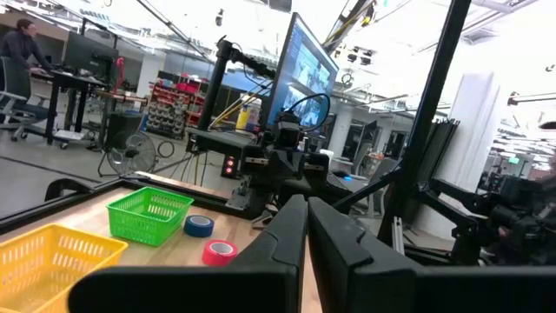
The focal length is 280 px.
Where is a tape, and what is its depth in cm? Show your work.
Pixel: (200, 224)
Endpoints: (184, 226), (213, 226)
Span in the image = 213 − 184 = 29 px
Actual span ≈ 6.0 cm
Distance from the camera = focal length × actual span / span in the image = 280 × 6.0 / 29 = 57.9 cm
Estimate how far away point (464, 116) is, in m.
3.382
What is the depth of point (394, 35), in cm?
392.1
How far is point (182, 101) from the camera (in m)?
4.097
